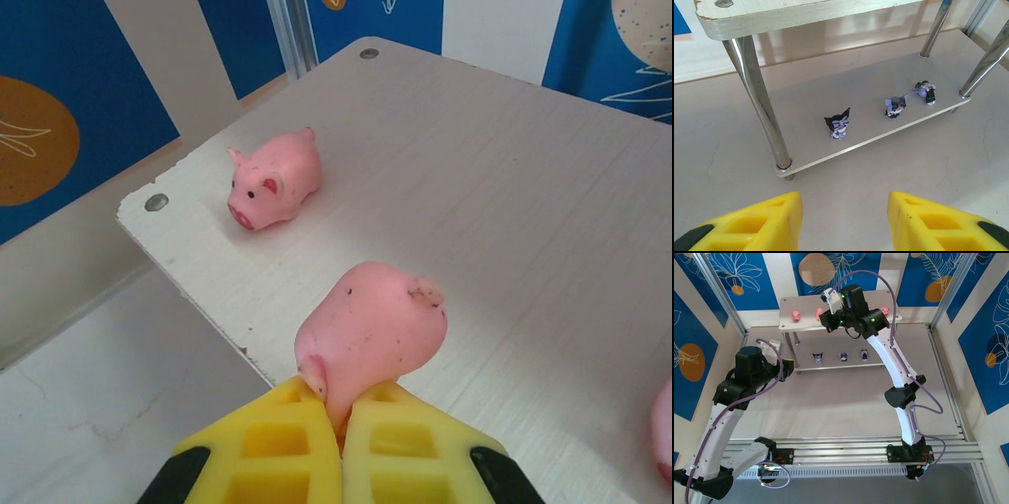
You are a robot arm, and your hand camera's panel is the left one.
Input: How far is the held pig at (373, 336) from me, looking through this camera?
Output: 8.0 cm.
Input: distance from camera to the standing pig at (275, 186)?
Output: Around 16.7 cm.
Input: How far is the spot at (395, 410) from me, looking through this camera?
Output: The depth is 7.4 cm.
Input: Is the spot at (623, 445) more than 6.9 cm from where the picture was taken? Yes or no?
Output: yes
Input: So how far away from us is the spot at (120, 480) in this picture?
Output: Around 46.5 cm.
